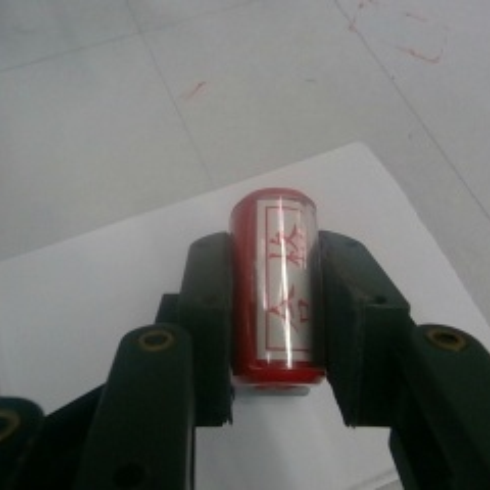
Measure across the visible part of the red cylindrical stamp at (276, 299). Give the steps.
True size ≈ 4.2 cm
Endpoints: (275, 188), (278, 386)
Size in the image = √((278 - 275)² + (386 - 188)²) = 198 px
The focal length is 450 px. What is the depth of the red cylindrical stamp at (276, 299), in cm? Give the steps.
Depth = focal length × true size / size in the image = 450 × 4.2 / 198 = 9.5 cm
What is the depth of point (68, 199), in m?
0.164
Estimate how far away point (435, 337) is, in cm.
7.1
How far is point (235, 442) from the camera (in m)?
0.131
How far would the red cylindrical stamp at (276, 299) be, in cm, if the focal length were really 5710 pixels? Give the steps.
Depth = focal length × true size / size in the image = 5710 × 4.2 / 198 = 121.1 cm
